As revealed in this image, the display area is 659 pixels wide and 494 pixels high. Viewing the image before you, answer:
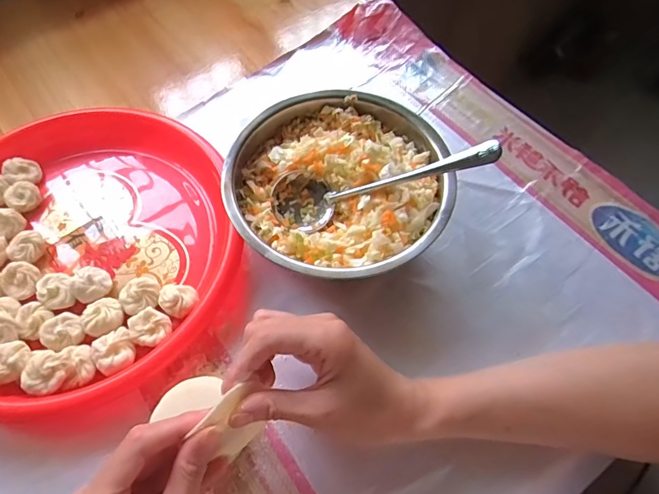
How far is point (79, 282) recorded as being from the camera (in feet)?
1.131

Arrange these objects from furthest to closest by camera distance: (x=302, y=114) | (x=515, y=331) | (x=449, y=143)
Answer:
(x=449, y=143) → (x=302, y=114) → (x=515, y=331)

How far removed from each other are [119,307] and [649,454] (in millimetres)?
402

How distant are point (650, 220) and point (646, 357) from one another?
171 millimetres

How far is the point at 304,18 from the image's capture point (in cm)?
56.8

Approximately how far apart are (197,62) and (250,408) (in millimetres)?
442

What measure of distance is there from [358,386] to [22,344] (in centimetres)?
26.4

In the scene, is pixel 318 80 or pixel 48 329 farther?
pixel 318 80

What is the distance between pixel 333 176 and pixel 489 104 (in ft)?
0.772

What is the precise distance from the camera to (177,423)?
237mm

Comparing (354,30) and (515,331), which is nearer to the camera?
(515,331)

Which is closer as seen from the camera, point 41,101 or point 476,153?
point 476,153

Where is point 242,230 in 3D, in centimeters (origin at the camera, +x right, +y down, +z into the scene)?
(-6.7, -1.2, 32.1)

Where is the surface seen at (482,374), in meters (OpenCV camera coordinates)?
(0.106, 0.089, 0.307)

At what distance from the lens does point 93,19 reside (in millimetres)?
561

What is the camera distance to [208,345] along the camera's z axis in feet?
1.156

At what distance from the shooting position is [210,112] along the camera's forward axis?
0.482m

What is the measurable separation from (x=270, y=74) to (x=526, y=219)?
331 millimetres

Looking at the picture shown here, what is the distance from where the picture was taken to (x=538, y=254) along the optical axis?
0.397m

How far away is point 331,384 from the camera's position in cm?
26.2

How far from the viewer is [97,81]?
0.505 meters

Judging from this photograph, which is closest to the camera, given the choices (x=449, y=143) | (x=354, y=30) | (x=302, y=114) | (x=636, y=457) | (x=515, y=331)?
(x=636, y=457)

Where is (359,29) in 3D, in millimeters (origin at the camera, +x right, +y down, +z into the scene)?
(36, -275, 542)
